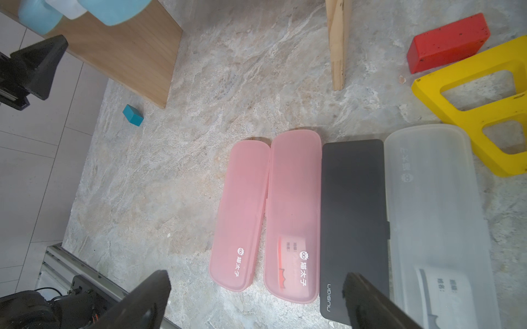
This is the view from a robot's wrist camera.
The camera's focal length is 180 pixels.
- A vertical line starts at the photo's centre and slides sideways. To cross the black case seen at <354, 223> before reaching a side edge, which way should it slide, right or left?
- Right
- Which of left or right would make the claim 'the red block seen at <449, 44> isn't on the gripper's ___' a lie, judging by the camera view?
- Right
